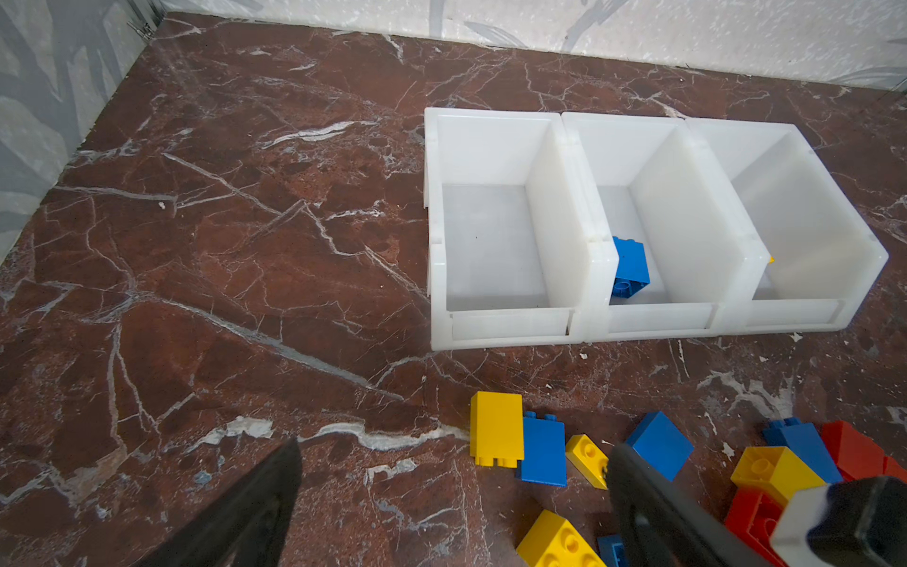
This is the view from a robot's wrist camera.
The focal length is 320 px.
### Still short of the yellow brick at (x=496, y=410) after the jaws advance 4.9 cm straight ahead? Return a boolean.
True

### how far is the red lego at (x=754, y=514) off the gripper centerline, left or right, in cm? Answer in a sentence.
Measured sideways from the fingers, the position of the red lego at (x=754, y=514) is 20.6 cm right.

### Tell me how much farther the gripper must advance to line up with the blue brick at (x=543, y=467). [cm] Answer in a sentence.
The remaining forward travel before the fingers are even with the blue brick at (x=543, y=467) is 8.0 cm.

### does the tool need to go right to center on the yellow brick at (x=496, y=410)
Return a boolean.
True

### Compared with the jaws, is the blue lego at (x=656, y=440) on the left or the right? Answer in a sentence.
Measured against the claw, the blue lego at (x=656, y=440) lies right.

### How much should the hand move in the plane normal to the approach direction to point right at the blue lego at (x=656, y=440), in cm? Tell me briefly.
The gripper should go 15.3 cm right and 11.6 cm down.

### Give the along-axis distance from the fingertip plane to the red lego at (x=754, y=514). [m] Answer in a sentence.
To be level with the red lego at (x=754, y=514), the gripper must still advance 0.063 m.

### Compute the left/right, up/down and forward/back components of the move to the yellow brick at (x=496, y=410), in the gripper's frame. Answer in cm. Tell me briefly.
You'd move 3.1 cm right, 8.3 cm down and 9.5 cm forward.

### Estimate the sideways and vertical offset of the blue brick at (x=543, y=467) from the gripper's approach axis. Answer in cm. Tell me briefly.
Move the gripper 6.4 cm right and 11.8 cm down.

